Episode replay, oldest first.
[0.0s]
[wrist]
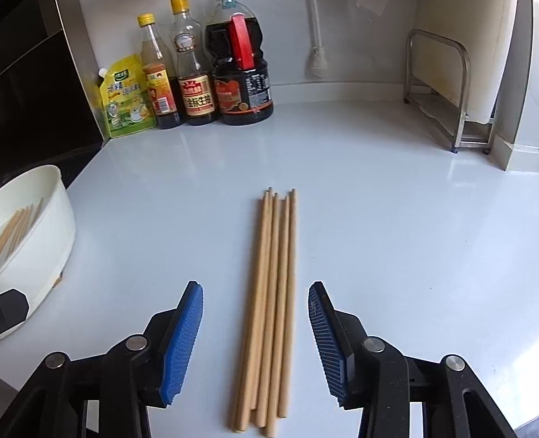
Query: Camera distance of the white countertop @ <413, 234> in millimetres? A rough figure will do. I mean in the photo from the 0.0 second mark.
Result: 257 mm
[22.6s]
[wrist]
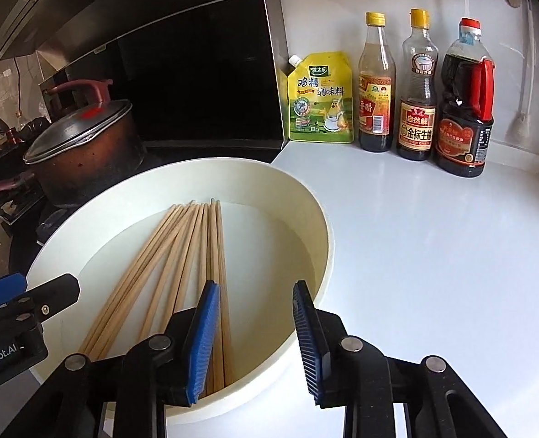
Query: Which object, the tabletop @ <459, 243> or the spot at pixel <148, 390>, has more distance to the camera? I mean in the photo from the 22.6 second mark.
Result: The tabletop @ <459, 243>
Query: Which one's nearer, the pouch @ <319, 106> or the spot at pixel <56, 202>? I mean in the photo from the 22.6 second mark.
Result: The spot at pixel <56, 202>
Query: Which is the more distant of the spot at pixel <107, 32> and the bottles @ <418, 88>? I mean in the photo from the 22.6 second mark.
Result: The spot at pixel <107, 32>
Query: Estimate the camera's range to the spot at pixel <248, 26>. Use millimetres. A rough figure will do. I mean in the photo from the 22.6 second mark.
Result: 397 mm
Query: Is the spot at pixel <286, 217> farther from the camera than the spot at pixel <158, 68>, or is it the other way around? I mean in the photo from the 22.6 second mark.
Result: The spot at pixel <158, 68>
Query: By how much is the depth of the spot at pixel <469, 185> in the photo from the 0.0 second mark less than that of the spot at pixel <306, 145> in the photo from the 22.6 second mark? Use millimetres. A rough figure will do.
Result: 216 mm
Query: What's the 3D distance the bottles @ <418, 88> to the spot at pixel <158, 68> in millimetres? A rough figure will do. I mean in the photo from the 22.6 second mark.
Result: 505 mm
